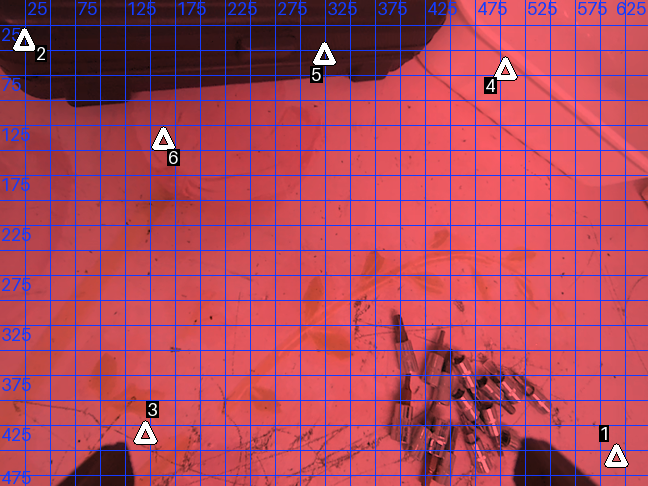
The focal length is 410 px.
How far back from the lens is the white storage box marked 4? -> 26.4 cm from the camera.
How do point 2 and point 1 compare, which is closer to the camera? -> Point 2 is the nearer one.
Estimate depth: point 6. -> 22.6 cm.
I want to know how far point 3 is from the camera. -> Its depth is about 20.3 cm.
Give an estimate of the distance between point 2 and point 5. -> approx 13.6 cm
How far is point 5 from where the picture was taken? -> It's 22.5 cm away.
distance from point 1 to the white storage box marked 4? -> 28.2 cm
